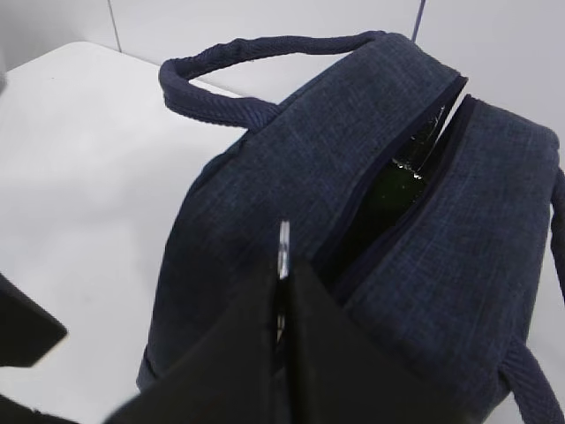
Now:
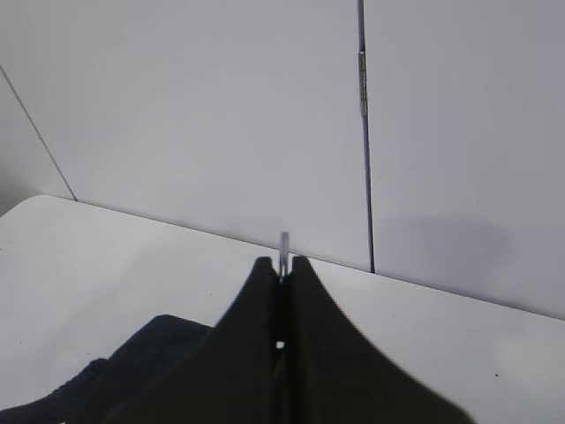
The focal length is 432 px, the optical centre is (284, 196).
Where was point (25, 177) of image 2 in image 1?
[72, 20]
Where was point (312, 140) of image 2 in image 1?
[374, 13]
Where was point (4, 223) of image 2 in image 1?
[51, 58]
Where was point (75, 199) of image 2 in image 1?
[119, 50]
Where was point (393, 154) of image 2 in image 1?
[440, 33]
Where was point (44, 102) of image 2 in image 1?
out of view
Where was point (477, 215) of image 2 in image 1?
[492, 97]
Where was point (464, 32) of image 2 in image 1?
out of view
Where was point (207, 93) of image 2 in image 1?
out of view
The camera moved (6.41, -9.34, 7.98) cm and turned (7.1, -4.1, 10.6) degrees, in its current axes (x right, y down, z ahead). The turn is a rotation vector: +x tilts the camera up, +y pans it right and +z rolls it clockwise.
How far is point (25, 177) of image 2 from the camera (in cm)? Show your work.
Match in image 1: (72, 20)
Lens distortion: small
With the camera's turn undone = (72, 20) rotated by (-7.1, 4.1, -10.6) degrees = (94, 120)
Disparity in x = 94 − 25 = 69 px
Pixels from centre = 94 − 284 = -190 px
Depth = (focal length × move right − pixels from centre × move ahead) ÷ disparity = (432 × 6.41 − (-190) × 7.98) ÷ 69 = (2769.12 − (-1516.2)) ÷ 69 = 4285.32 ÷ 69 = 62.1 cm
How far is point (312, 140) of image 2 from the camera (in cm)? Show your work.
Match in image 1: (374, 13)
Lens distortion: small
With the camera's turn undone = (374, 13) rotated by (-7.1, 4.1, -10.6) degrees = (372, 55)
Disparity in y = 55 − 140 = -85 px
Pixels from centre = 55 − 196 = -141 px
Depth = (focal length × move down − pixels from centre × move ahead) ÷ disparity = (432 × (-9.34) − (-141) × 7.98) ÷ (-85) = (-4034.88 − (-1125.18)) ÷ (-85) = -2909.7 ÷ (-85) = 34.2 cm
